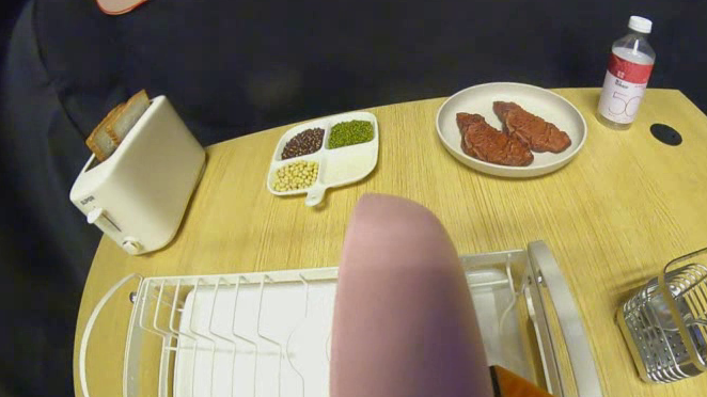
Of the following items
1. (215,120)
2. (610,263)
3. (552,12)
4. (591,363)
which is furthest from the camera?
(215,120)

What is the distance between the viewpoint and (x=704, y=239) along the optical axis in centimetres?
22.8

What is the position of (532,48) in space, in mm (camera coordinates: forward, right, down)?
(466, 266, -291)

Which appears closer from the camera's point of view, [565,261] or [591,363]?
[591,363]

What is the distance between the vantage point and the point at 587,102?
428 millimetres

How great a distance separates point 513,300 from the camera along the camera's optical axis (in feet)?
0.820

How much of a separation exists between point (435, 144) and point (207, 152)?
1.292ft

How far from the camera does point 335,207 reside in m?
0.396

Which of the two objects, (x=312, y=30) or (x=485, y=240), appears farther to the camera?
(x=312, y=30)

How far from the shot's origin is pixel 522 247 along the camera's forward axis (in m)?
0.299

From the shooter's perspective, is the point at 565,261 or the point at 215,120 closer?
the point at 565,261

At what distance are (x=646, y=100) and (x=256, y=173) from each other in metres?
0.627

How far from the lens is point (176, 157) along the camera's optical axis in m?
0.463

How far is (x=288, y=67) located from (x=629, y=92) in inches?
20.48

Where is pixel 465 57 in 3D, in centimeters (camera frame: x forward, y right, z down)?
(50.5, 16.3, -26.8)

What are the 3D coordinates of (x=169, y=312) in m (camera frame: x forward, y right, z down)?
(0.342, -0.222, 0.136)

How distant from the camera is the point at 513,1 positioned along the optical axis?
40.6cm

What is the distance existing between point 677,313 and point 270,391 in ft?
1.070

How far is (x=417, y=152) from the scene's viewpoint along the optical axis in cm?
42.8

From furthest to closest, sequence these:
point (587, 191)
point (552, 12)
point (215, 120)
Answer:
point (215, 120)
point (552, 12)
point (587, 191)

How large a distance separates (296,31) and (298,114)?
188 mm

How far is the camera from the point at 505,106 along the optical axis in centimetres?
42.3

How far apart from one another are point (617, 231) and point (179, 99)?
0.766 meters
